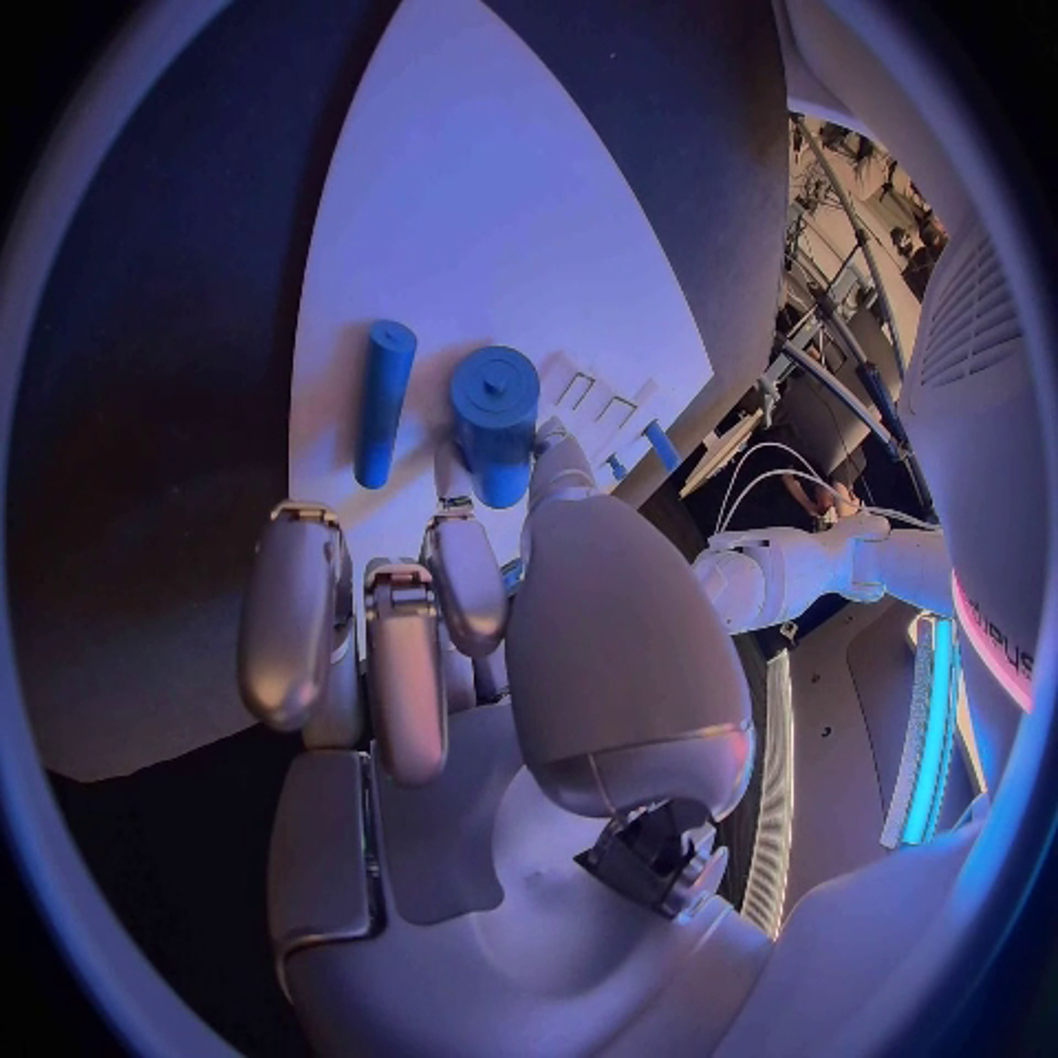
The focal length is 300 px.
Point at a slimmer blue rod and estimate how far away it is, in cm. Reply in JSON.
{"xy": [382, 397], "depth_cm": 8.2}
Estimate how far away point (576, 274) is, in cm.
10.6
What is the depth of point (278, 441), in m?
0.08
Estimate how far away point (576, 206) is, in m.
0.08
